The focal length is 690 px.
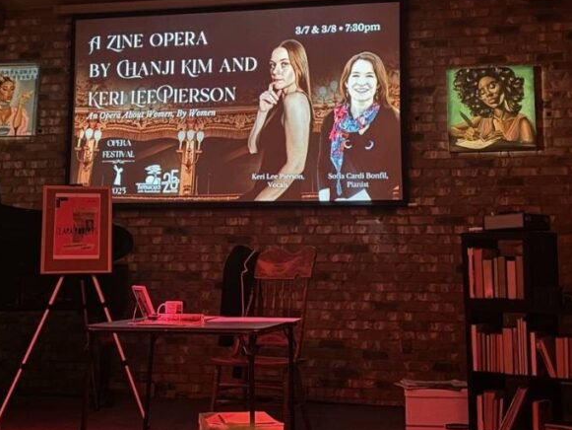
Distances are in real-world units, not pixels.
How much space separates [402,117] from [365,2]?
1.03 meters

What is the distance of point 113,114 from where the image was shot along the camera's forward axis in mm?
6057

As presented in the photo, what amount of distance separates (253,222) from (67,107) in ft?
6.53

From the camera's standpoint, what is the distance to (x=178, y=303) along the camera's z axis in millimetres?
3623

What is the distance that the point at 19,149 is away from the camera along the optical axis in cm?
621

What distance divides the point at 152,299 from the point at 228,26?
2435mm

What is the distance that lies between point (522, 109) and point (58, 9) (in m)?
4.10

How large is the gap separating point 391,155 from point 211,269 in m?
1.77

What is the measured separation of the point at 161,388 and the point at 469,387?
2.63m

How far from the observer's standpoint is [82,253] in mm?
4119

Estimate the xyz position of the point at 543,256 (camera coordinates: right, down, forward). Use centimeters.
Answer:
(157, 26, 424)

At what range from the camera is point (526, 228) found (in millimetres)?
4209

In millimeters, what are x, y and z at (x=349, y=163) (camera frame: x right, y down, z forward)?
(519, -419, 5651)

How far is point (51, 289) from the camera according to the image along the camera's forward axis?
477 cm

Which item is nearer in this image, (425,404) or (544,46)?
(425,404)

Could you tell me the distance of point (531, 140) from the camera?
5.48 metres

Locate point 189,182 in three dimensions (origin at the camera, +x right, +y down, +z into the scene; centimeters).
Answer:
(-82, -27, 589)

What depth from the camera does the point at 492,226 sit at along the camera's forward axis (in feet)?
14.3

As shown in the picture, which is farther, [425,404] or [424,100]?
[424,100]

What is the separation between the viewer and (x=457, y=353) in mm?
5409

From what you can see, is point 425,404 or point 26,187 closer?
point 425,404
